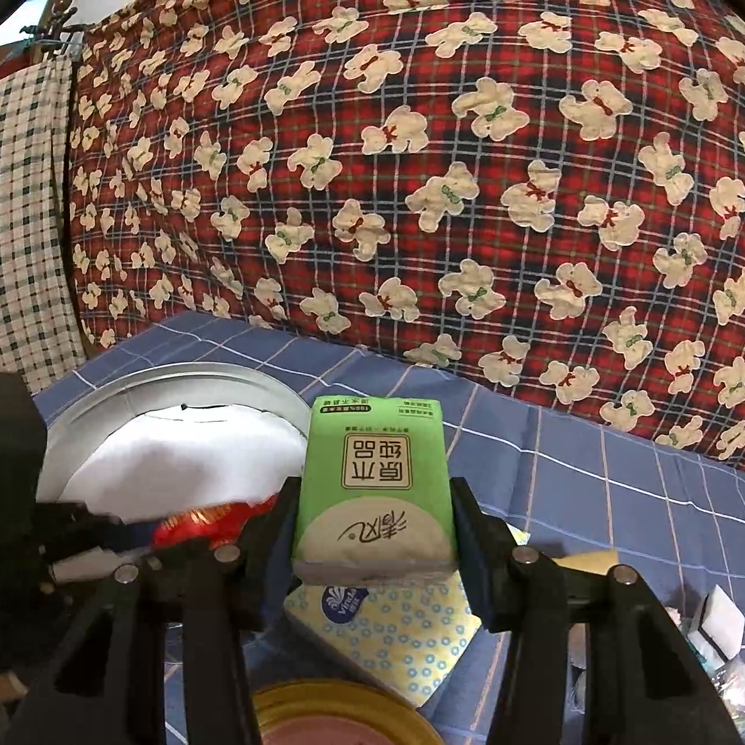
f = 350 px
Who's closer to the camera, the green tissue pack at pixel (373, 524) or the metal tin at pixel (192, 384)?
That's the green tissue pack.
